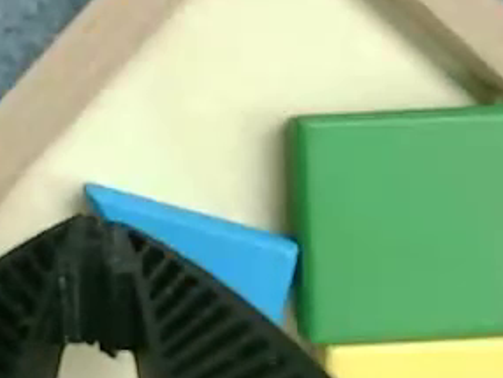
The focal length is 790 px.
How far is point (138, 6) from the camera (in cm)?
12.3
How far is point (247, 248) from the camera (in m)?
0.12
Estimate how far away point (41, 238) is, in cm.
11.1
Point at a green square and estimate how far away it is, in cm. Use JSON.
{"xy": [403, 199], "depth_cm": 12.2}
